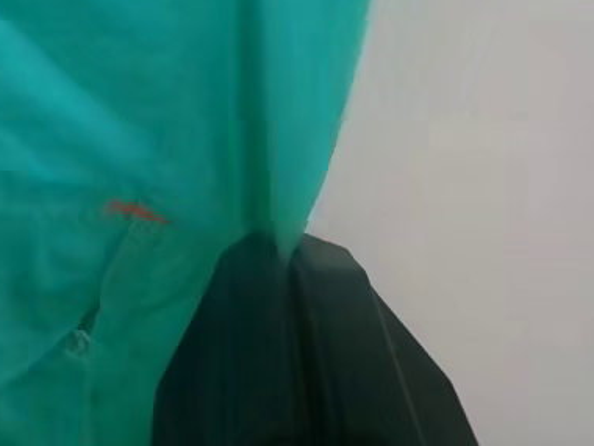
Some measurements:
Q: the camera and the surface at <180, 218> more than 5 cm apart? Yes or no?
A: yes
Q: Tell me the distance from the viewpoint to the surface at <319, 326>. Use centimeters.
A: It's 7 cm away.
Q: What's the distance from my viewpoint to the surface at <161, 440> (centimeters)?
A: Roughly 6 cm from the viewpoint.
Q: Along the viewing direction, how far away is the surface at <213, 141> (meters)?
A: Somewhere near 0.10 m.
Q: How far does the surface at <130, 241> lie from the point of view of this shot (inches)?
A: Close to 4 in.
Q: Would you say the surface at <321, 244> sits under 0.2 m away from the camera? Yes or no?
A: yes
